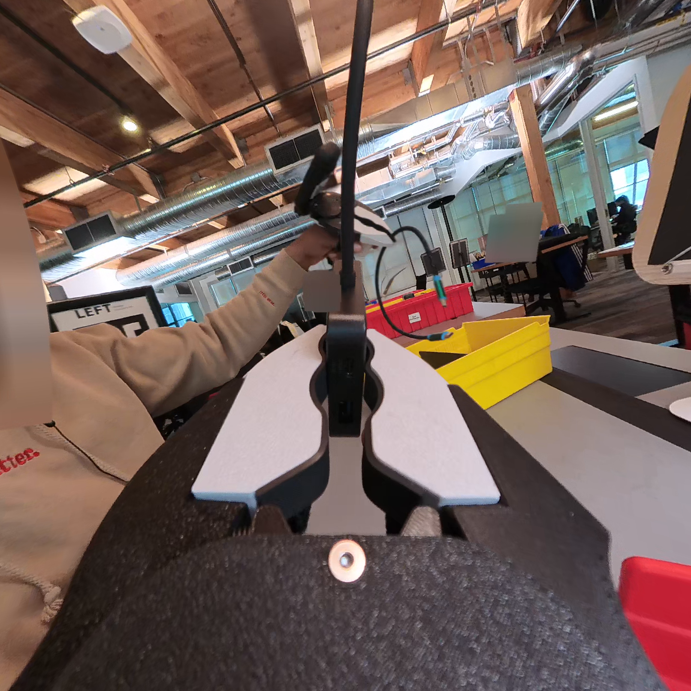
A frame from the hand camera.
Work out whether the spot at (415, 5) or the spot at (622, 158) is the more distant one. the spot at (622, 158)
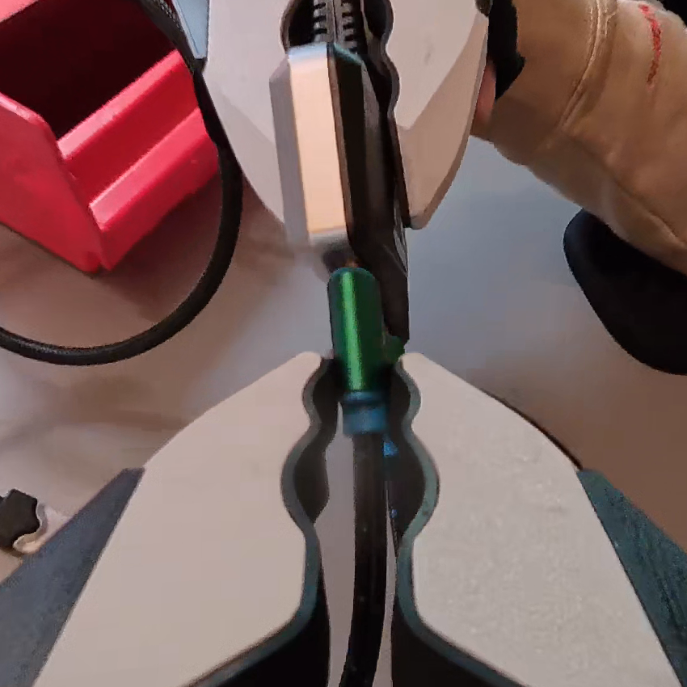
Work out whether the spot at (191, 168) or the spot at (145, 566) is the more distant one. the spot at (191, 168)
